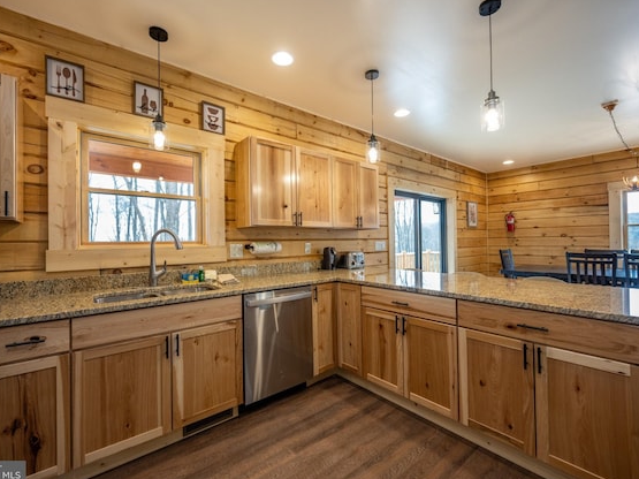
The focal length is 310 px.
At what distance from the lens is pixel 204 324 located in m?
1.89

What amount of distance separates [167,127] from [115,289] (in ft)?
4.05

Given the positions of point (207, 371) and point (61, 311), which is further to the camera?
point (207, 371)

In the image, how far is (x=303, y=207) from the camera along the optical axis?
9.33ft

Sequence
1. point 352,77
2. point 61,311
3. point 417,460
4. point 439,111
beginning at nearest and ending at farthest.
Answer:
point 61,311 < point 417,460 < point 352,77 < point 439,111

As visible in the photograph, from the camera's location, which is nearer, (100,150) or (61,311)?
(61,311)

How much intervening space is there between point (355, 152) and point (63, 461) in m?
3.55

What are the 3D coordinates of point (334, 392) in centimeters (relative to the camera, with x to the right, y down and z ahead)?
(12, 123, 246)

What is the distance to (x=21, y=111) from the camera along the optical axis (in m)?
1.79

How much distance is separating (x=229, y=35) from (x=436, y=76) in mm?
1680

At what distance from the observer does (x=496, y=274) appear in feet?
19.8

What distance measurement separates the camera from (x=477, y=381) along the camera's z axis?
1.76 m

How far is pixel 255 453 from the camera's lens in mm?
1756

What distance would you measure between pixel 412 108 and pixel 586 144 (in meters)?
3.11

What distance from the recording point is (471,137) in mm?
4128

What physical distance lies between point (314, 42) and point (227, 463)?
2675mm

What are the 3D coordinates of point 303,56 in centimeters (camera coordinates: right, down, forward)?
(-12, -136, 230)

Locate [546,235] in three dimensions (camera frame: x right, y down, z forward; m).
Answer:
(3.94, -0.07, 5.41)

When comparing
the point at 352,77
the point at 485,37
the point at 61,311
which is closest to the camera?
the point at 61,311

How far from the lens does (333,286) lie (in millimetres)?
2647

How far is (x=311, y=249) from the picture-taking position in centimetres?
324

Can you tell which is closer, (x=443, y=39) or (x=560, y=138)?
(x=443, y=39)

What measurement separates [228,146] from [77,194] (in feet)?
3.82
